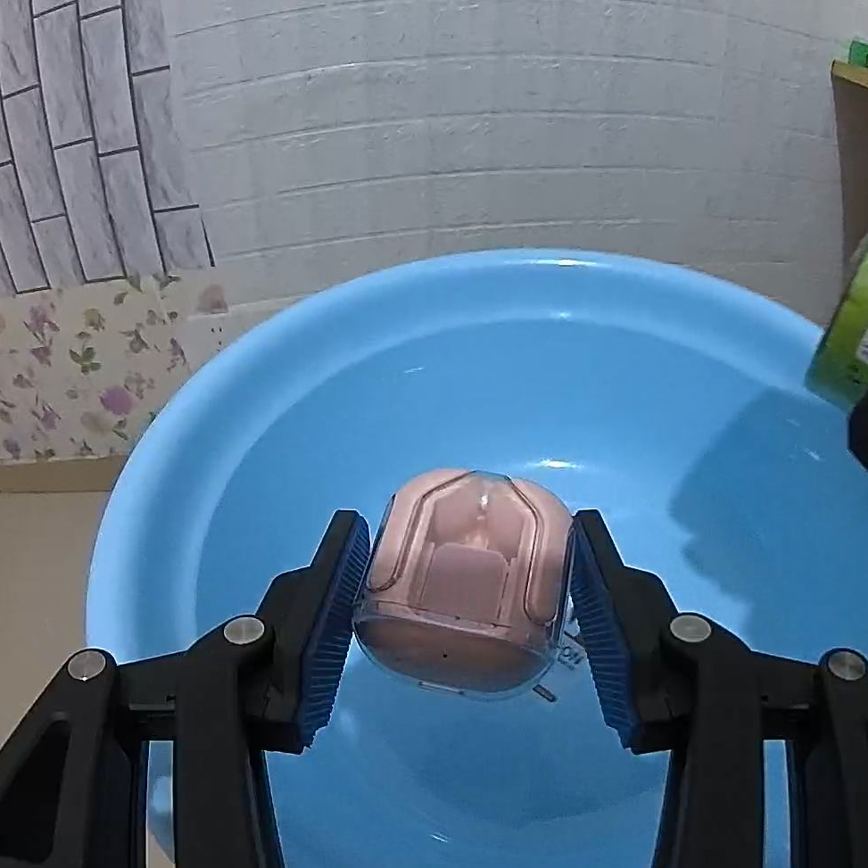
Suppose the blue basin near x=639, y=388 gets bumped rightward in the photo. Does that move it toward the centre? no
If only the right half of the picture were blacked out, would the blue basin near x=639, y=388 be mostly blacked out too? yes
